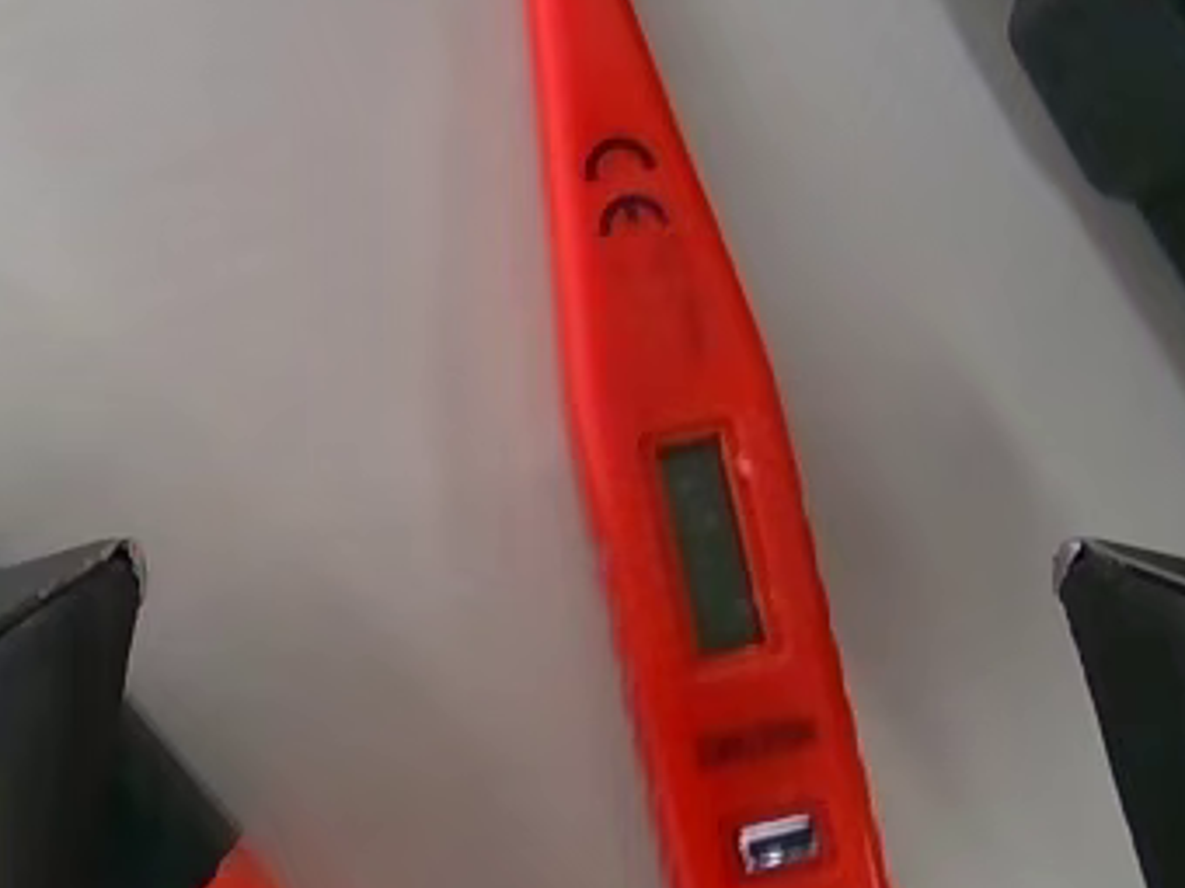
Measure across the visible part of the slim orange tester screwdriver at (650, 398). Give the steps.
True span ≈ 1.7 cm
Opposite edges: (569, 416), (770, 372)
Span in pixels = √((770 - 569)² + (416 - 372)²) = 206 px
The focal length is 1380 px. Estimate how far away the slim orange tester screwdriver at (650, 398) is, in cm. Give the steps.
Distance from the camera = focal length × true span / span in pixels = 1380 × 1.7 / 206 = 11.4 cm
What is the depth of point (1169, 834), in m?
0.09
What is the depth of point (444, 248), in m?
0.12
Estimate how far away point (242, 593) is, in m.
0.12
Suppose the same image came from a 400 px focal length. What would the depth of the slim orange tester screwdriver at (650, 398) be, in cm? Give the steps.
Distance from the camera = focal length × true span / span in pixels = 400 × 1.7 / 206 = 3.3 cm
